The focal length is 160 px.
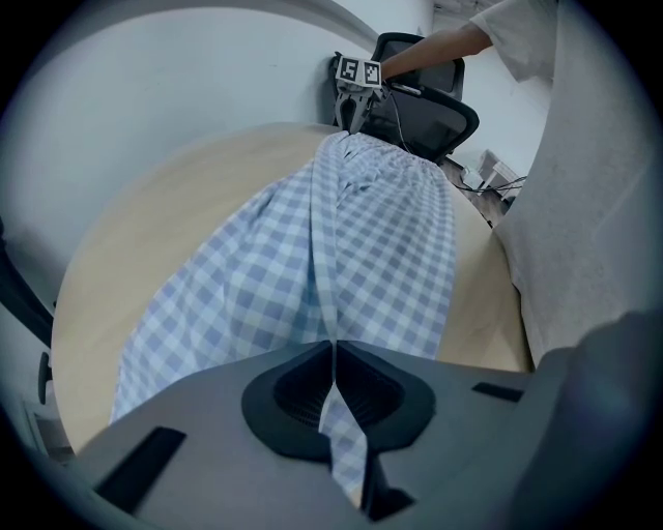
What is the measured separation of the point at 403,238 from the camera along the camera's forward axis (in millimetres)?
179

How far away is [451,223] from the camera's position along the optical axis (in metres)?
0.212

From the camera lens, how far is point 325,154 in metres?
0.220

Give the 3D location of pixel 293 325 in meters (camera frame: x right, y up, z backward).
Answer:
(-0.031, -0.049, -0.120)

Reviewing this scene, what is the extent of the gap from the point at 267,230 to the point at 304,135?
343 mm

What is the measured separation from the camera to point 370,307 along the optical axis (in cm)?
13.3

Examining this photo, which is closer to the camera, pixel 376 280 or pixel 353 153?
pixel 376 280

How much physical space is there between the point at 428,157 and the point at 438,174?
0.387 metres

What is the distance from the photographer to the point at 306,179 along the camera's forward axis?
17.2 centimetres

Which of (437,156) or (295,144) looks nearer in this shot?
(295,144)

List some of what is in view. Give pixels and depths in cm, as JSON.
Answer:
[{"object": "pants", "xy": [341, 248], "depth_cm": 15.9}]

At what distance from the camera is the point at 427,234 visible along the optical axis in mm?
190

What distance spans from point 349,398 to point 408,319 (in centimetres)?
8.4

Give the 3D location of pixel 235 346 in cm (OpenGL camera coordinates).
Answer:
(-8.2, -6.9, -11.3)

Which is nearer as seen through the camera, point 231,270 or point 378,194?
point 231,270

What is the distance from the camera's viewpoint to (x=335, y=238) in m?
0.152

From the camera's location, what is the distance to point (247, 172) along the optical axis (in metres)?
0.215

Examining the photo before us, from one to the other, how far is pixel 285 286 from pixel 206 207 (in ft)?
0.533
